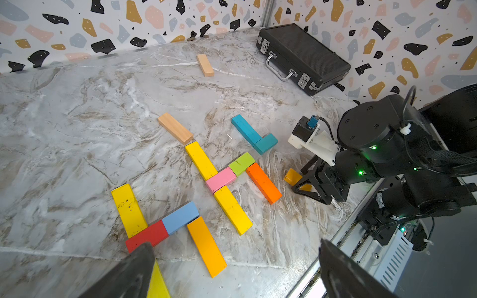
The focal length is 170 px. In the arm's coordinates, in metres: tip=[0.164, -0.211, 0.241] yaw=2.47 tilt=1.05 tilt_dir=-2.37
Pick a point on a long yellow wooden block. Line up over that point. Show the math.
Long yellow wooden block: pixel (129, 206)
Spot straight below the gripper: (208, 263)
Error right in the picture ≈ -0.145 m
Error up in the picture ≈ 0.080 m
Picture right, in the arm's axes = (cos(yaw), sin(yaw)) = (cos(2.47), sin(2.47)) = (-0.783, 0.622)
Picture up, in the arm's axes = (-sin(yaw), cos(yaw)) = (-0.622, -0.783)
Move = error right × picture right + error up × picture up = -0.145 × (-0.783, 0.622) + 0.080 × (-0.622, -0.783) = (0.064, -0.153) m
Target = tip + move = (0.164, -0.211) + (0.064, -0.153) = (0.228, -0.364) m
Distance to move = √(0.064² + (-0.153)²) = 0.166 m
Lined up already (within 0.02 m)? 0.166 ≥ 0.02, so no
